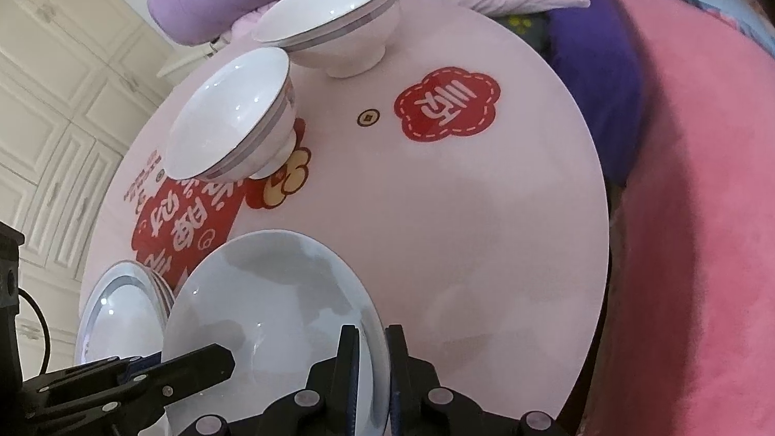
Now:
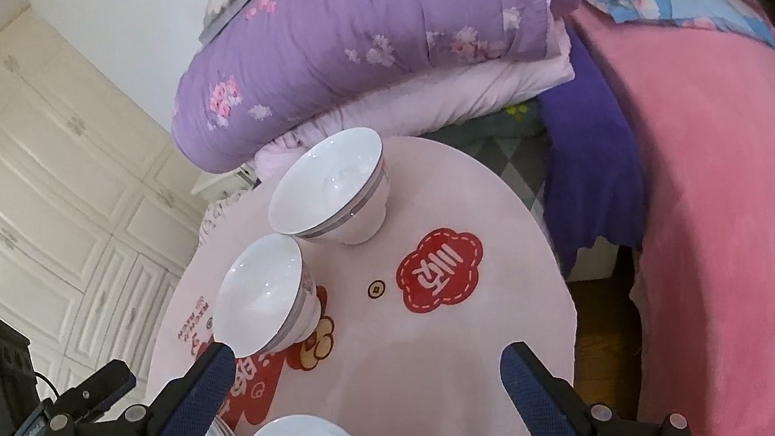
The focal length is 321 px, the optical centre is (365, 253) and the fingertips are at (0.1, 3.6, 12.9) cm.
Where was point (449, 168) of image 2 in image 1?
[463, 24]
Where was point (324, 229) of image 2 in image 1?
[317, 38]
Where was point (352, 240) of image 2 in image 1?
[342, 73]
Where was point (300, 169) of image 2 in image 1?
out of view
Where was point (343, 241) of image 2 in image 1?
[331, 73]
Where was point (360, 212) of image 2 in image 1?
[362, 31]
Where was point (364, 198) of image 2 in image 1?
[370, 14]
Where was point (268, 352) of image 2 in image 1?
[224, 184]
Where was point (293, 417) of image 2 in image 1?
[260, 233]
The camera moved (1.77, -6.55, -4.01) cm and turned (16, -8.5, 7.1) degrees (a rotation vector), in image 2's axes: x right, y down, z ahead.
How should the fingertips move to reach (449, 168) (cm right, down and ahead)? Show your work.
Match in image 1: (463, 24)
Lens distortion: too large to triangulate
Depth by eye ≈ 29.4 cm
Right of the camera ≈ 8.1 cm
Down from the camera ≈ -8.2 cm
From the fingertips = (right, down, depth) − fingertips = (8.1, -8.2, 29.4) − (0.1, 3.6, 12.9) = (8.0, -11.8, 16.5) cm
Would closing now pinch that exact spot? no
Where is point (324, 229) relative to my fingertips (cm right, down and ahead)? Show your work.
Match in image 1: (317, 38)
Lens distortion: too large to triangulate
Depth by eye ≈ 24.6 cm
Right of the camera = (x − centre x) × depth ÷ focal length = (324 − 365) × 24.6 ÷ 321 = -3.1 cm
Down from the camera = (y − centre y) × depth ÷ focal length = (229 − 253) × 24.6 ÷ 321 = -1.8 cm
From the fingertips = (right, down, depth) − fingertips = (-3.1, -1.8, 24.6) − (0.1, 3.6, 12.9) = (-3.2, -5.4, 11.7) cm
Would closing now pinch that exact spot? no
